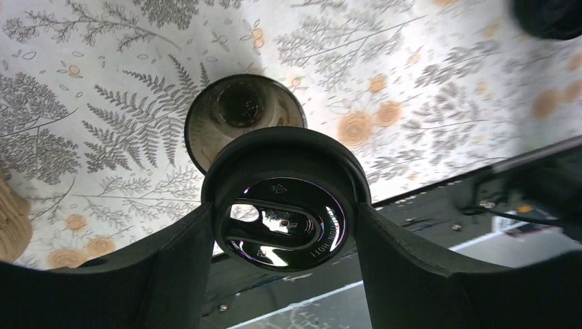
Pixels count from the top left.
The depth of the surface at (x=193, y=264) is 107 millimetres.
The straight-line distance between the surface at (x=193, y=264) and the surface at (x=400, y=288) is 71 millimetres.
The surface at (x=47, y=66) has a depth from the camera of 250 millimetres.
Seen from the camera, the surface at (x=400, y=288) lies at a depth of 87 millimetres.
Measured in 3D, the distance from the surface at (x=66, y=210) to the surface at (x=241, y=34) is 257 millimetres.
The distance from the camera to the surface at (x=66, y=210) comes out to 307 millimetres.
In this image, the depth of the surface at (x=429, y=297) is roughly 69 millimetres.
